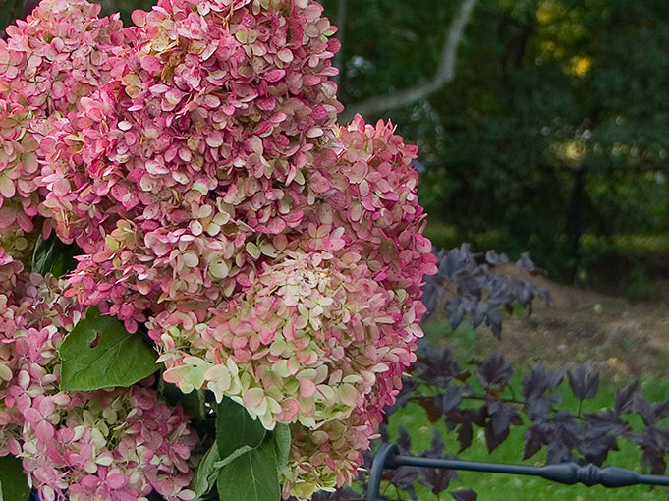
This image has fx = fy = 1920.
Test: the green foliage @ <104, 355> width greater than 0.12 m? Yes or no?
no

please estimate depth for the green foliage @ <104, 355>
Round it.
1.3 m

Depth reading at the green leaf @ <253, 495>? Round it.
1.3 m

